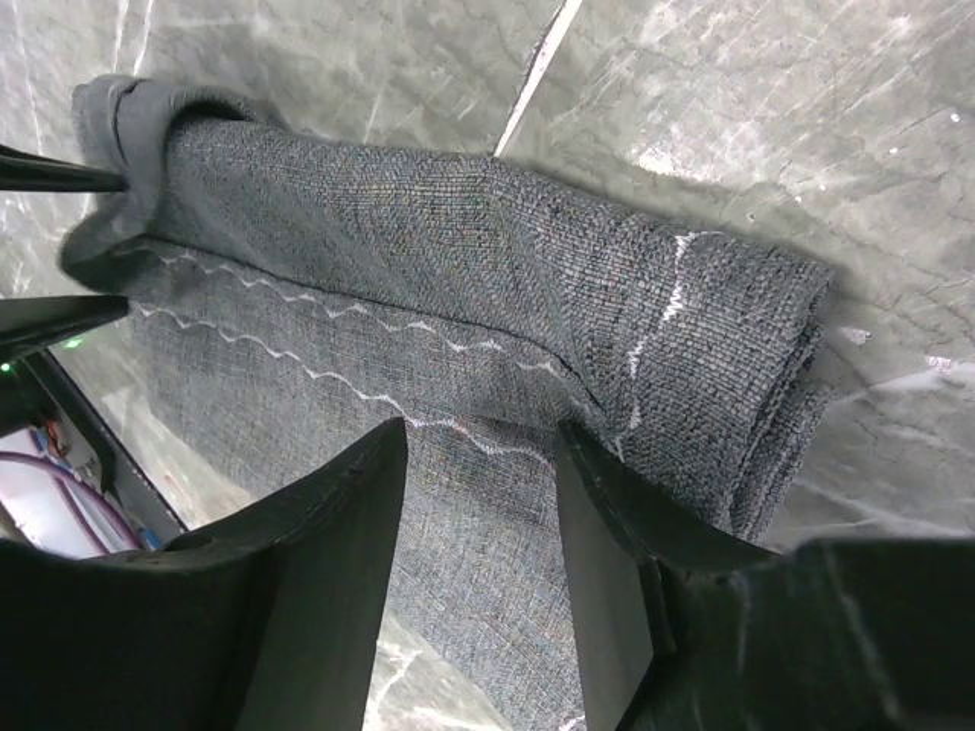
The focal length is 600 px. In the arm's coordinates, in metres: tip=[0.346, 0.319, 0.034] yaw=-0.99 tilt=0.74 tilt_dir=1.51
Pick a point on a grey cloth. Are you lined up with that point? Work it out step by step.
Grey cloth: pixel (326, 288)
Where the gripper would land if lowered vertically: (503, 418)
Error right in the picture: about -0.065 m
Error up in the picture: about 0.023 m
Picture right, in the arm's axes = (cos(yaw), sin(yaw)) = (cos(-0.99), sin(-0.99)) = (0.549, -0.836)
Picture up, in the arm's axes = (-sin(yaw), cos(yaw)) = (0.836, 0.549)
Move = error right * picture right + error up * picture up = -0.065 * (0.549, -0.836) + 0.023 * (0.836, 0.549) = (-0.016, 0.067) m
Target = tip + move = (0.346, 0.319) + (-0.016, 0.067) = (0.330, 0.386) m
Distance to move = sqrt((-0.016)^2 + 0.067^2) = 0.069 m
Lined up (within 0.02 m)? 0.069 >= 0.02, so no
